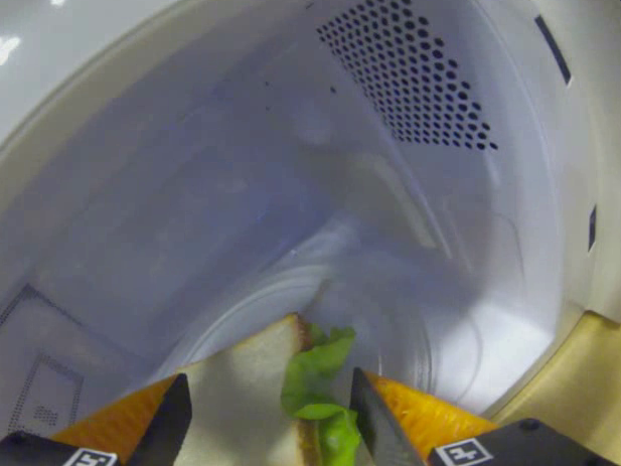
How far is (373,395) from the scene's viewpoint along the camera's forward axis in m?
0.11

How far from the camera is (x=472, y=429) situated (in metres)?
0.08

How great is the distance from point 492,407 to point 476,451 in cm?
8.7

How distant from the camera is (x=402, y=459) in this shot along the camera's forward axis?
0.07 m

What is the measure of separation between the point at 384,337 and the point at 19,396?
0.26m

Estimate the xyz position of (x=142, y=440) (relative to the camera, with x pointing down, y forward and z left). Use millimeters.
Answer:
(75, 72, 51)

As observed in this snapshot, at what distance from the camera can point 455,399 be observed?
127mm

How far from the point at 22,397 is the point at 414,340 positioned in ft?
0.90

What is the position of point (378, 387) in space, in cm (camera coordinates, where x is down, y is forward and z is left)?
(7.2, 11.7, -3.0)

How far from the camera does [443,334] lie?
0.16 metres

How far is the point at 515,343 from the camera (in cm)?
12.9

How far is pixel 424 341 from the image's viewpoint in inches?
6.38

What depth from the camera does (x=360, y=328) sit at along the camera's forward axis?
186 mm

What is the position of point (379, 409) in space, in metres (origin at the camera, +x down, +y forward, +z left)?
(0.074, 0.102, -0.028)

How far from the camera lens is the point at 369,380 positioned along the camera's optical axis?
0.12 metres
